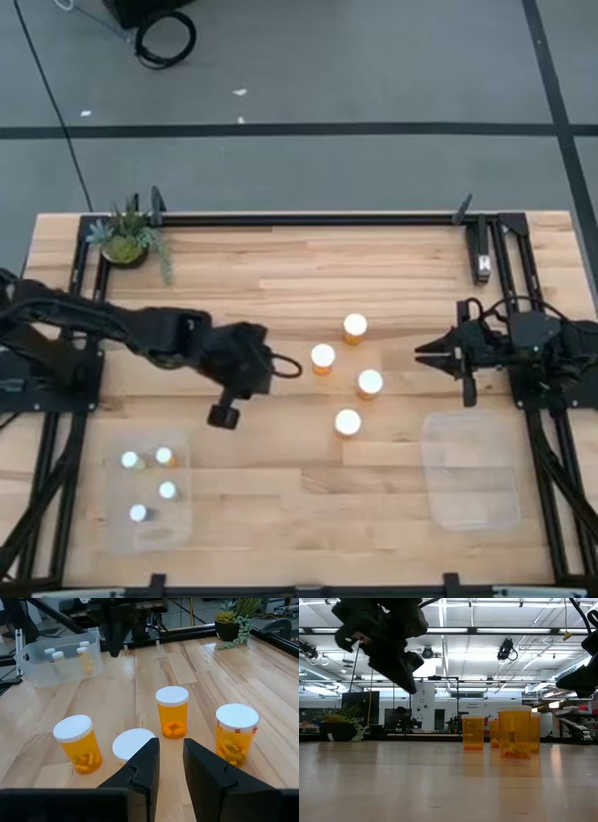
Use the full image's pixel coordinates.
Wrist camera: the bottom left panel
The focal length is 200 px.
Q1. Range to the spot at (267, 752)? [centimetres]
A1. 25.7 cm.

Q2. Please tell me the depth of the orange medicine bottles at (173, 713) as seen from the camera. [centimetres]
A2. 27.1 cm.

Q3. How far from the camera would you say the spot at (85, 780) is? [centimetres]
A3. 25.4 cm.

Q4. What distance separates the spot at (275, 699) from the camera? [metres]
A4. 0.357 m.

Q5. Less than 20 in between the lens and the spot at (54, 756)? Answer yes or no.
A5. Yes.

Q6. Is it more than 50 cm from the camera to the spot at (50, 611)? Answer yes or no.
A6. Yes.

